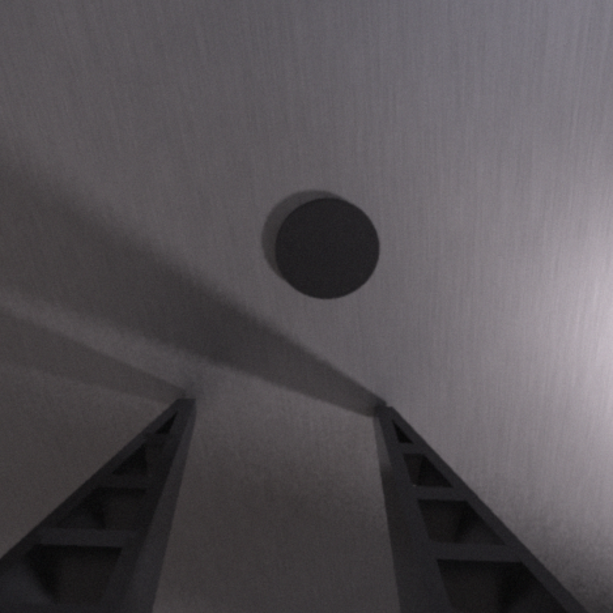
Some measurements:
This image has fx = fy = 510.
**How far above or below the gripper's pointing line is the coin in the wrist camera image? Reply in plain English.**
Around 4.5 cm up, I think.

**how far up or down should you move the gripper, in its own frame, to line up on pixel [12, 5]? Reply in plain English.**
Should be 9.1 cm up.

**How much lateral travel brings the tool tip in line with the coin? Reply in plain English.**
Maybe 1.0 cm right.

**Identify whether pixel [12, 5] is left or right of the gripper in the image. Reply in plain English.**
left

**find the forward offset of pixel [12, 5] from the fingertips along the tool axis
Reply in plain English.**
Roughly 0.6 cm ahead of the tips.

